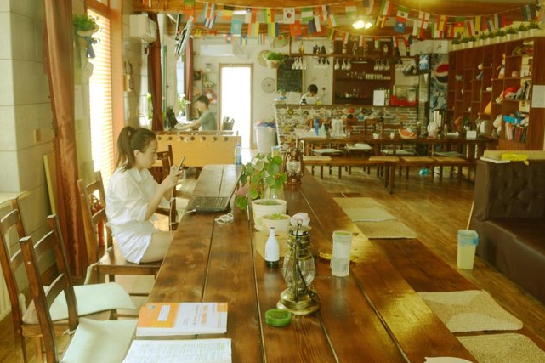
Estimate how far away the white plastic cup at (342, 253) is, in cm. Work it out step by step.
Opposite edges: (342, 230), (339, 277)
Actual span: about 19.4 cm
Span in the image = sqrt((342 - 339)^2 + (277 - 230)^2) = 47 px
Focal length: about 540 px
Distance = focal length * actual span / span in the image = 540 * 19.4 / 47 = 222.9 cm
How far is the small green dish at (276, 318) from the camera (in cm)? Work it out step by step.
Opposite edges: (264, 317), (292, 317)
Actual span: about 9.1 cm
Span in the image = 292 - 264 = 28 px
Distance = focal length * actual span / span in the image = 540 * 9.1 / 28 = 175.5 cm
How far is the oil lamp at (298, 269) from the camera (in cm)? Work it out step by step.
Opposite edges: (309, 226), (296, 315)
Actual span: about 31.4 cm
Span in the image = sqrt((309 - 296)^2 + (315 - 226)^2) = 90 px
Distance = focal length * actual span / span in the image = 540 * 31.4 / 90 = 188.4 cm
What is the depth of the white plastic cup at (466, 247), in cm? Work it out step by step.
Opposite edges: (468, 229), (467, 270)
Actual span: about 35.4 cm
Span in the image = sqrt((468 - 467)^2 + (270 - 229)^2) = 41 px
Distance = focal length * actual span / span in the image = 540 * 35.4 / 41 = 466.2 cm
